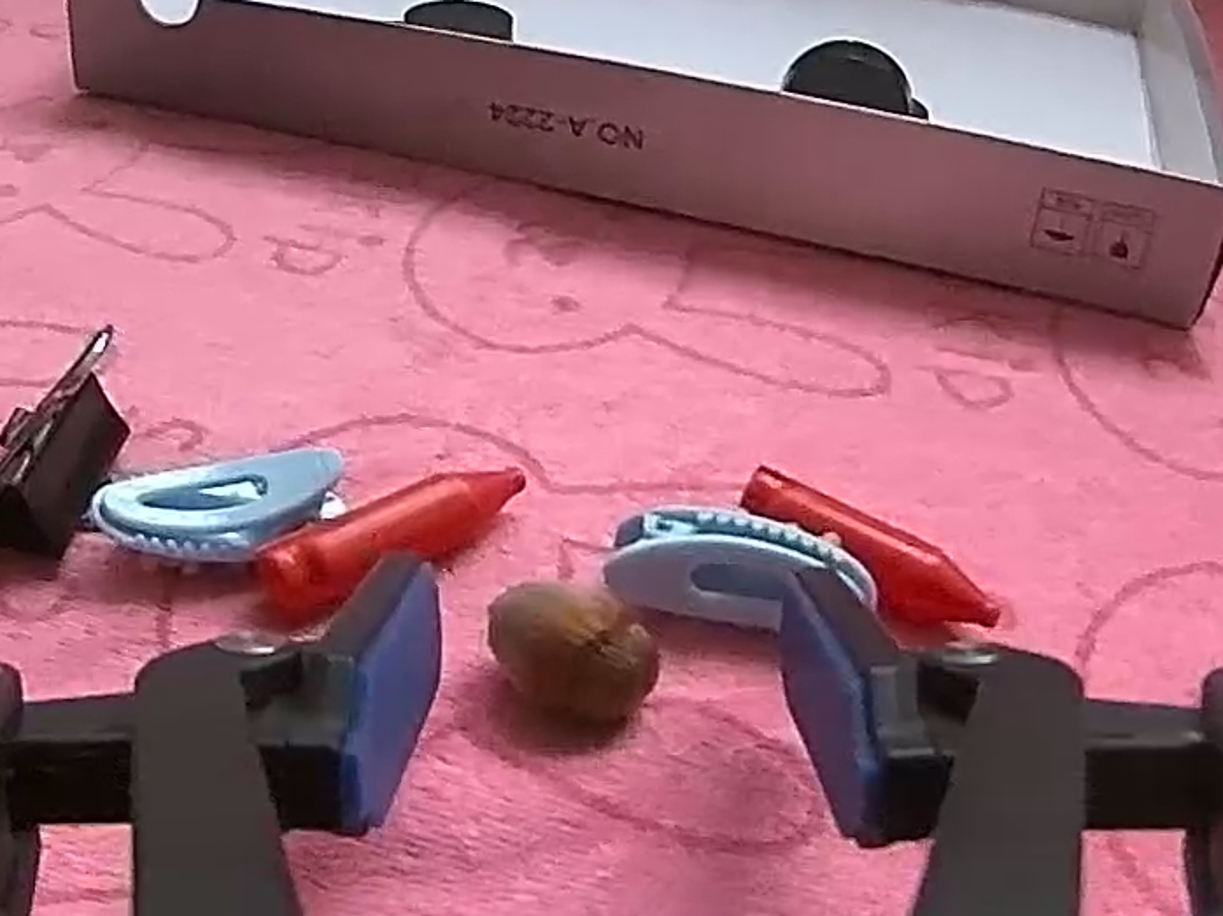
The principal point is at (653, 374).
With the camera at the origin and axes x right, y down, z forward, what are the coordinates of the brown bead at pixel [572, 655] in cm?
(-0.5, 5.1, 16.9)

